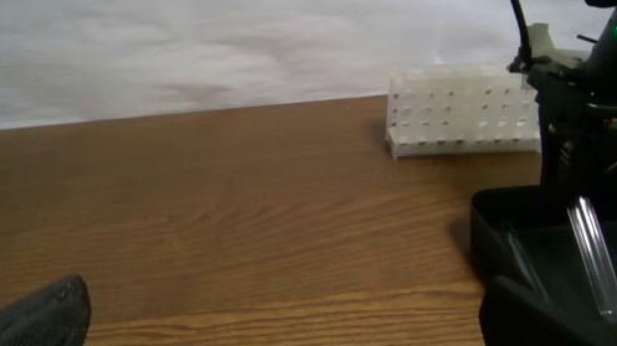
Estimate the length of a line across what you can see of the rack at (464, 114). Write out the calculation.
Actual size ≈ 10.4 cm
Edges: (458, 66), (463, 153)
Apparent size = √((463 − 458)² + (153 − 66)²) = 87 px
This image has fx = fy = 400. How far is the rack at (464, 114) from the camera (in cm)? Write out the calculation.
Depth = focal length × actual size ÷ apparent size = 400 × 10.4 ÷ 87 = 47.8 cm
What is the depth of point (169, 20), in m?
0.567
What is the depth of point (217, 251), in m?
0.361
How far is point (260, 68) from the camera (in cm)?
61.2
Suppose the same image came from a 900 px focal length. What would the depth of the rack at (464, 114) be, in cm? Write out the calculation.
Depth = focal length × actual size ÷ apparent size = 900 × 10.4 ÷ 87 = 107.6 cm
